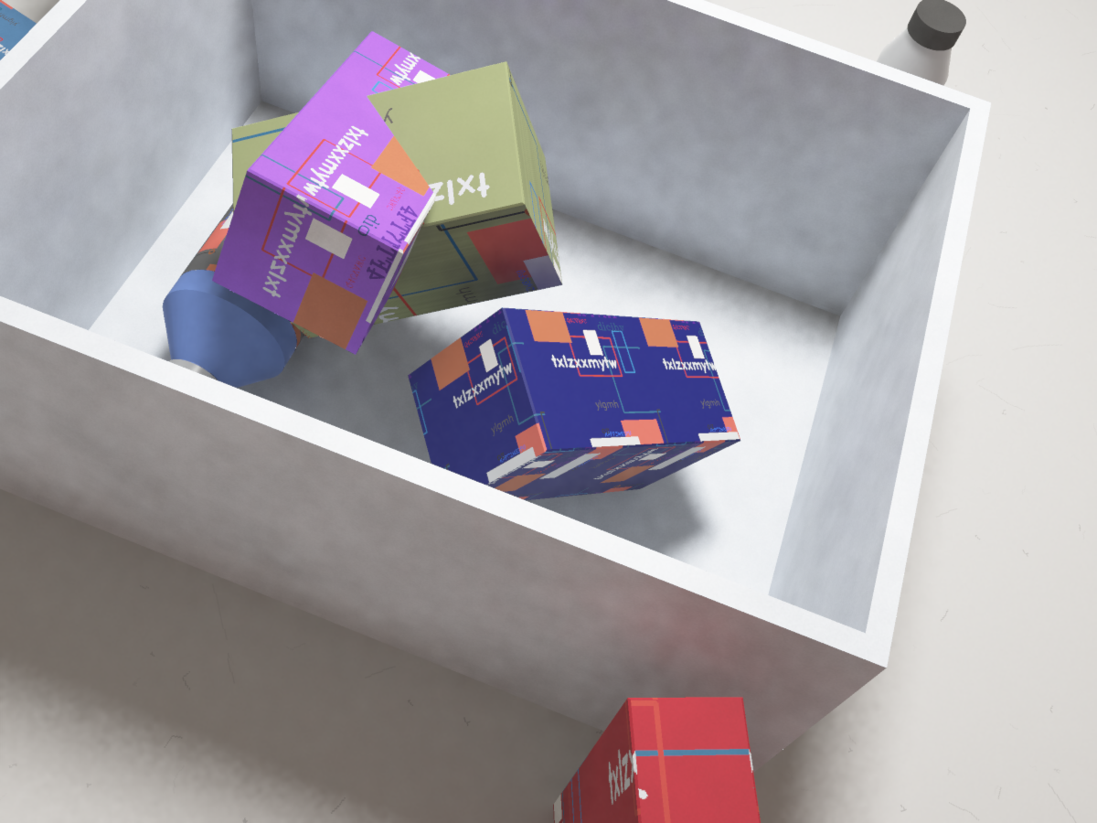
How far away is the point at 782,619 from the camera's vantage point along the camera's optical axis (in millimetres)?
367

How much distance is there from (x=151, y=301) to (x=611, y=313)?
0.256 m

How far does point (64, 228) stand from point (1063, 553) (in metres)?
0.545

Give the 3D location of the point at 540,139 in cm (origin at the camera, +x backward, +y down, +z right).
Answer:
(-62.8, -15.7, -0.4)

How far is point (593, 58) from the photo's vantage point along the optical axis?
570 mm

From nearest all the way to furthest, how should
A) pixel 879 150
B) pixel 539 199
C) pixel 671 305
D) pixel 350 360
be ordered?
pixel 539 199
pixel 879 150
pixel 350 360
pixel 671 305

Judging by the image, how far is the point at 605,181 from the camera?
25.10 inches

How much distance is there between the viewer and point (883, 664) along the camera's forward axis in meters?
0.364

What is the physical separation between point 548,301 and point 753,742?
0.925ft

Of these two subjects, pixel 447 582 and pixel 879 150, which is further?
pixel 879 150

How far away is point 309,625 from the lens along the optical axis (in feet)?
1.694

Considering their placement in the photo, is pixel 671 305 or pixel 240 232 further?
pixel 671 305

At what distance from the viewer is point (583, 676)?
18.24 inches

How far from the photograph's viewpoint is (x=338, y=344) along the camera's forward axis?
1.501 ft

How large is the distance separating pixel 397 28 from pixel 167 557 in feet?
1.007

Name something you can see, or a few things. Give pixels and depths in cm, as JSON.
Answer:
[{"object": "box", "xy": [332, 204], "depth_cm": 41.9}]

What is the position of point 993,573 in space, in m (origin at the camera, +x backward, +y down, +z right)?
(-0.585, 0.087, 0.239)

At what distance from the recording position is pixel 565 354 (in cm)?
46.8
